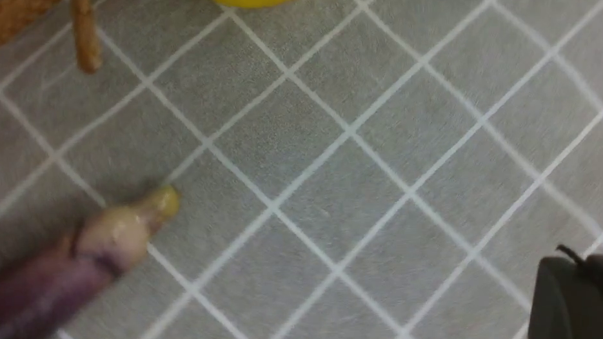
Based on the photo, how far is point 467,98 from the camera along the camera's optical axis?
0.870 ft

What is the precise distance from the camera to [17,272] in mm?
223

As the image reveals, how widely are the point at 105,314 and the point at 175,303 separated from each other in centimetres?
2.9

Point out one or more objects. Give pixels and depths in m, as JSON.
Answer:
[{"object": "long dark purple eggplant", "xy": [28, 295], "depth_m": 0.220}]

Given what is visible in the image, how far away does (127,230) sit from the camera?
237mm

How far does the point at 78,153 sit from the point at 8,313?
0.074 m

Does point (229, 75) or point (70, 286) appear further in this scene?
point (229, 75)

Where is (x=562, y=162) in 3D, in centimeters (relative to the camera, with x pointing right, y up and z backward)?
(12.0, 0.3, -26.0)

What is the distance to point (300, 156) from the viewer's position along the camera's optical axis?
0.859ft

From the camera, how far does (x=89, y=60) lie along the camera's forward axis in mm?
249

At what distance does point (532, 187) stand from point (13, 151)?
0.229 metres

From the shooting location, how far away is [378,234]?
257 millimetres

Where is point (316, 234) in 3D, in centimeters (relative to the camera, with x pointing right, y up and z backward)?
(0.7, -2.9, -25.7)

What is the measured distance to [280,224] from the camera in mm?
258

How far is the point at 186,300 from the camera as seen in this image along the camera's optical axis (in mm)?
255

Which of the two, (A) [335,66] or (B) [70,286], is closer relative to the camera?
(B) [70,286]

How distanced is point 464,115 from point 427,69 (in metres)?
0.027
